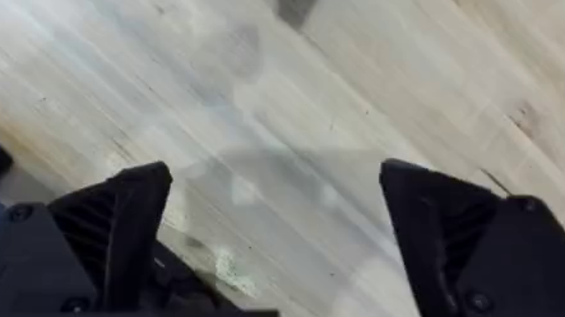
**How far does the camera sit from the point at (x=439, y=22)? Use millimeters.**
Its depth is about 474 millimeters.

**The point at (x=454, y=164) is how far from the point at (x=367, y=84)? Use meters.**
approx 0.125 meters

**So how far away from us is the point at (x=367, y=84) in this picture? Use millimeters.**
Roughly 471 millimeters.

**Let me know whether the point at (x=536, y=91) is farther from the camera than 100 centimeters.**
No.

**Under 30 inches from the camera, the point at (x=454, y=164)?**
Yes.

